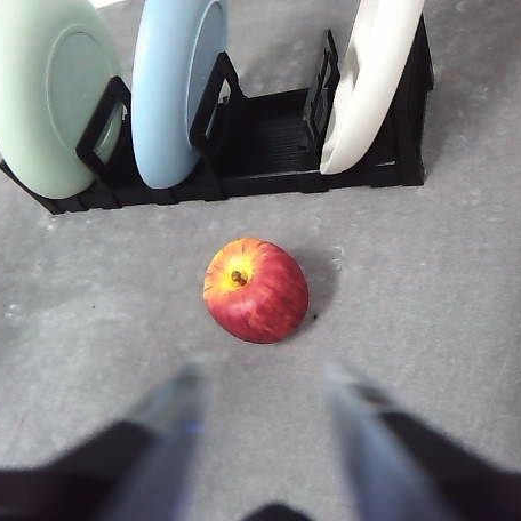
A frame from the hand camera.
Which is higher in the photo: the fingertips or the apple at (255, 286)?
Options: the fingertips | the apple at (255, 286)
the apple at (255, 286)
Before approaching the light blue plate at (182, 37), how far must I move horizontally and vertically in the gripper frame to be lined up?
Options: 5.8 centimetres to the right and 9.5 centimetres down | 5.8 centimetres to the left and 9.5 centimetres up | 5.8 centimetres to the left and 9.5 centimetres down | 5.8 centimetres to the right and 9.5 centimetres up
5.8 centimetres to the left and 9.5 centimetres up
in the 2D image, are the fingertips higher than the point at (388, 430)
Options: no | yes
yes
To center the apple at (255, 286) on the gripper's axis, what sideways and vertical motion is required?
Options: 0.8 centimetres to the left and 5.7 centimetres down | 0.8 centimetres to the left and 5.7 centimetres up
0.8 centimetres to the left and 5.7 centimetres down
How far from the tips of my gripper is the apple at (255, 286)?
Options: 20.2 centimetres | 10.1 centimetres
20.2 centimetres
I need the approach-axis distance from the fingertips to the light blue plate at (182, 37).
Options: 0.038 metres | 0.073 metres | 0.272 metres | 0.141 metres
0.272 metres
